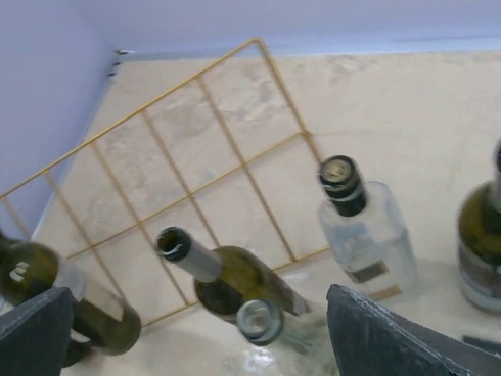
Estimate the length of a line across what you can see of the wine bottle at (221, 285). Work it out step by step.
Real size ≈ 6.9 cm
Edges: (205, 306), (249, 252)
Size in pixels = sqrt((249 - 205)^2 + (306 - 252)^2) = 70 px
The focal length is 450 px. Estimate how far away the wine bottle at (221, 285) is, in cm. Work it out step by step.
Distance = focal length * real size / size in pixels = 450 * 6.9 / 70 = 44.4 cm
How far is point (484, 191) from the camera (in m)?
0.342
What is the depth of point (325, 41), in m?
0.734
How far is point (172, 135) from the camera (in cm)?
83.4
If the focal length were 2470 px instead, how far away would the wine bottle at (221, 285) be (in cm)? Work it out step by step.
Distance = focal length * real size / size in pixels = 2470 * 6.9 / 70 = 243.5 cm
